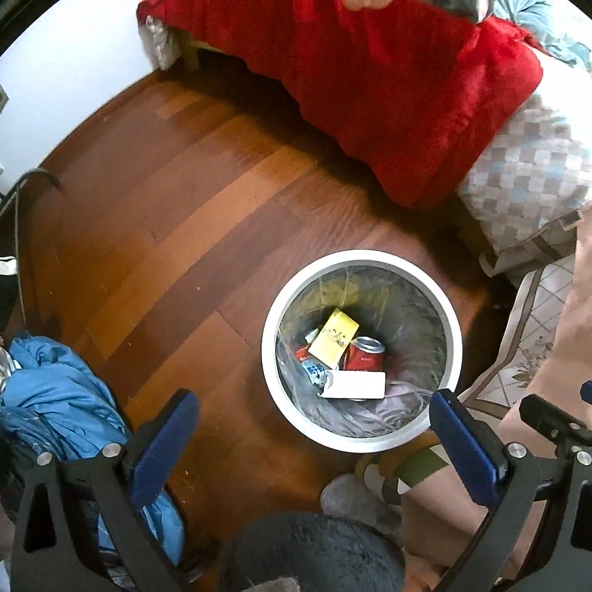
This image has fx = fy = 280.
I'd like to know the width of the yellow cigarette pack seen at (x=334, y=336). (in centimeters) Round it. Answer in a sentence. Measured across, the yellow cigarette pack seen at (x=334, y=336) comes to 5cm.
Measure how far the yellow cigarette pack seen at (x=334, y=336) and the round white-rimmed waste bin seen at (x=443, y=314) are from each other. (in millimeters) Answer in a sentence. The yellow cigarette pack seen at (x=334, y=336) and the round white-rimmed waste bin seen at (x=443, y=314) sit about 198mm from each other.
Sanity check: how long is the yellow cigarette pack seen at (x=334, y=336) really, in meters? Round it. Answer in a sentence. The longest visible dimension of the yellow cigarette pack seen at (x=334, y=336) is 0.09m.
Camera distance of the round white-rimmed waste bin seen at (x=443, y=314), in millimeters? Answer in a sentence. The depth of the round white-rimmed waste bin seen at (x=443, y=314) is 332mm.
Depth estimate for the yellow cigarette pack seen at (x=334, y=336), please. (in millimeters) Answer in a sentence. Measured from the camera, the yellow cigarette pack seen at (x=334, y=336) is 475mm away.
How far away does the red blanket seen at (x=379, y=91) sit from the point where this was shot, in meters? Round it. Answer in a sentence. The red blanket seen at (x=379, y=91) sits 0.41m from the camera.
